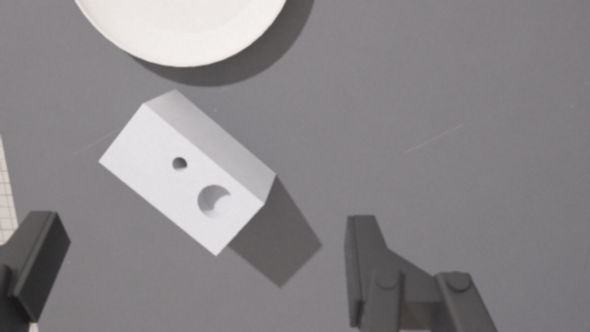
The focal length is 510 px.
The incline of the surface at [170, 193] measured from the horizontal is 0 degrees.
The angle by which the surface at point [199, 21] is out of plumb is 90 degrees.
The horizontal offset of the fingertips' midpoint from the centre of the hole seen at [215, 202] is 6.6 cm.
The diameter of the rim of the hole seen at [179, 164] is 0.9 cm.
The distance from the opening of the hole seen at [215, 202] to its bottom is 1.2 cm.
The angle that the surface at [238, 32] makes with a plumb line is 58 degrees.
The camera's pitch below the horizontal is 73 degrees.
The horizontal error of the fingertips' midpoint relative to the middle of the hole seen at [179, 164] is 6.6 cm.
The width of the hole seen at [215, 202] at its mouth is 2.2 cm.
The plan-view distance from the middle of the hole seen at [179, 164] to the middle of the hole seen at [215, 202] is 3.0 cm.
